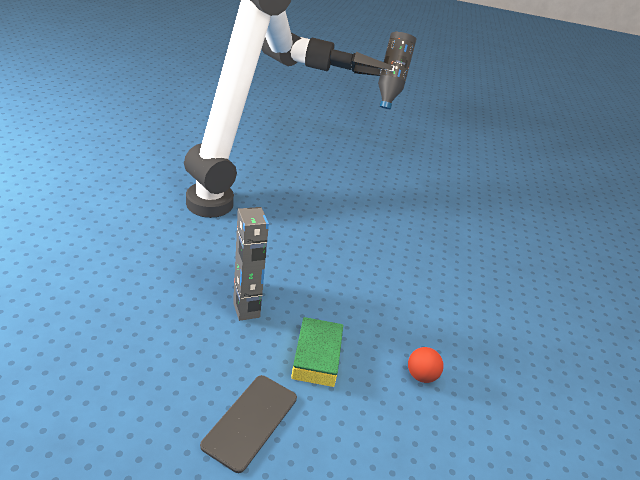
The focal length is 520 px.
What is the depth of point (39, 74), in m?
1.617
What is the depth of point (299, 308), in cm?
95.4
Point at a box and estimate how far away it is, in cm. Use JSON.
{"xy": [250, 262], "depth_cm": 83.6}
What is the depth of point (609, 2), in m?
3.248
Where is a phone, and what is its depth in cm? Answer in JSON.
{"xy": [248, 424], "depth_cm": 74.3}
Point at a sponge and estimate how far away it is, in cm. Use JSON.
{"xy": [318, 352], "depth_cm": 83.1}
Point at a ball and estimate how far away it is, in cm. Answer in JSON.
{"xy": [425, 364], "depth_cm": 82.2}
